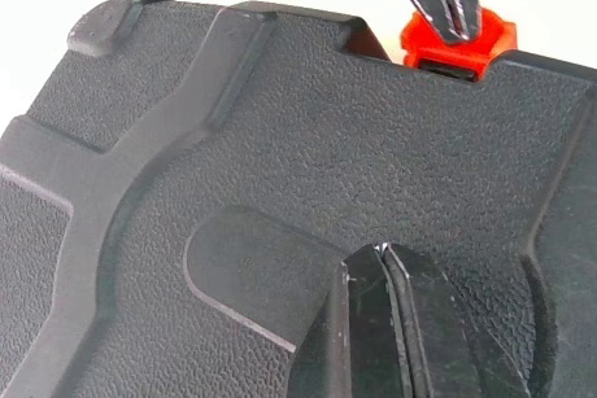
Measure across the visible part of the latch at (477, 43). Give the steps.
Physical size ≈ 2.7 cm
Endpoints: (404, 49), (517, 41)
Size in the image = sqrt((517 - 404)^2 + (49 - 41)^2) = 113 px
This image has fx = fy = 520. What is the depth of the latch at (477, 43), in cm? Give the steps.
Distance = focal length * physical size / size in the image = 520 * 2.7 / 113 = 12.4 cm
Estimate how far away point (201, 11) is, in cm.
15.6
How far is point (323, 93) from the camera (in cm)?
12.9
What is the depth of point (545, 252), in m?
0.103
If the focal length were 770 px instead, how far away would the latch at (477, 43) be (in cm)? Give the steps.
Distance = focal length * physical size / size in the image = 770 * 2.7 / 113 = 18.4 cm
